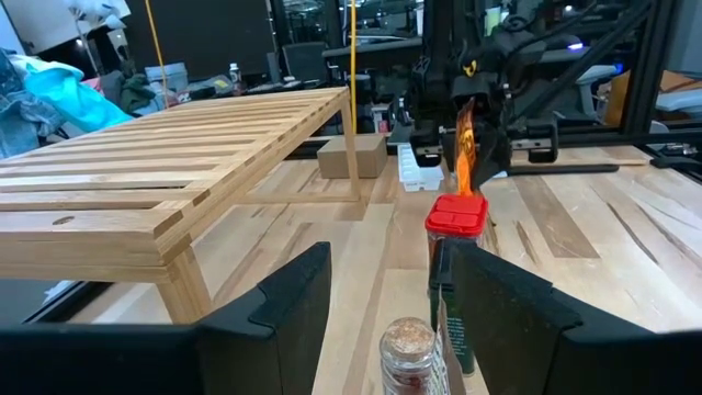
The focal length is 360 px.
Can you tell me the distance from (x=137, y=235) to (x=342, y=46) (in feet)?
3.911

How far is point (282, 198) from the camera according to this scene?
0.586 m

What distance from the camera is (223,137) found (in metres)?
0.285

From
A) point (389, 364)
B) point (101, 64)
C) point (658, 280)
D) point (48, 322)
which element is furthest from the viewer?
point (101, 64)

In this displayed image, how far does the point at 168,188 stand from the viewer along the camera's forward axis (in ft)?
0.626

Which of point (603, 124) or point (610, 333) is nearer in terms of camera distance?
point (610, 333)

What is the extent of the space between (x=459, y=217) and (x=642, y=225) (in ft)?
0.864

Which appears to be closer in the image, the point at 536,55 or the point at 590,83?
the point at 536,55

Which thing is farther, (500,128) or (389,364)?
(500,128)

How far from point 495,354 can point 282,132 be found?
0.772 ft

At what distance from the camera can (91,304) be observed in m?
0.381

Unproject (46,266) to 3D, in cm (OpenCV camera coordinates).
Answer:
(-14.3, 3.0, 16.3)

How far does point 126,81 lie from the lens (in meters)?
1.349

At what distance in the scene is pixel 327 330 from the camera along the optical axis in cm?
31.3

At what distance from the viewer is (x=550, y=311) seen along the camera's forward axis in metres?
0.064

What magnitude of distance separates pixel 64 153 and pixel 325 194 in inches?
13.22

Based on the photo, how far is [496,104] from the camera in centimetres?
43.3

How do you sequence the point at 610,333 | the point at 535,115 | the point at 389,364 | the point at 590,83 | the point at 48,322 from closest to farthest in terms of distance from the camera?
the point at 610,333 → the point at 389,364 → the point at 48,322 → the point at 535,115 → the point at 590,83

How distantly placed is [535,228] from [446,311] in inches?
9.81

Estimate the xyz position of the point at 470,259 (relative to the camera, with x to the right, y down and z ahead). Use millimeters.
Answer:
(31, 15, 94)

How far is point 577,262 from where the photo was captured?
359 mm

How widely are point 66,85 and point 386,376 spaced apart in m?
1.358

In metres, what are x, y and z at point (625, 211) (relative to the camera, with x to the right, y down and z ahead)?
(0.337, 0.011, 0.436)
